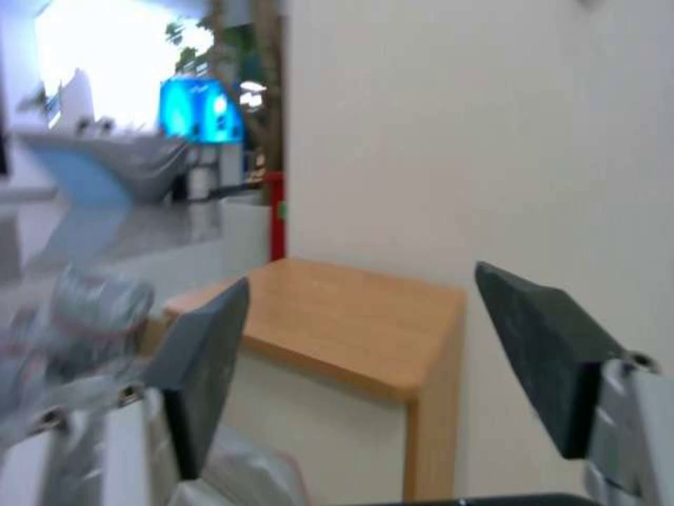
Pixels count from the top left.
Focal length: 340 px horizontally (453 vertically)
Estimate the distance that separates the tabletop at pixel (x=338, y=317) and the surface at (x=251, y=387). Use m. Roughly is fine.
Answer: 0.15 m
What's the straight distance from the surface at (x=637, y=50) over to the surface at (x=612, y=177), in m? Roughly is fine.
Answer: Best guess: 0.15 m.
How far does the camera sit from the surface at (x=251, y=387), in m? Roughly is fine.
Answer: 0.48 m.
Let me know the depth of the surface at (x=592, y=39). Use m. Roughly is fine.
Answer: Roughly 0.54 m from the viewpoint.
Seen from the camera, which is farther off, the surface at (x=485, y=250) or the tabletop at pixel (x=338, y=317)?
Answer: The surface at (x=485, y=250), it's more distant.
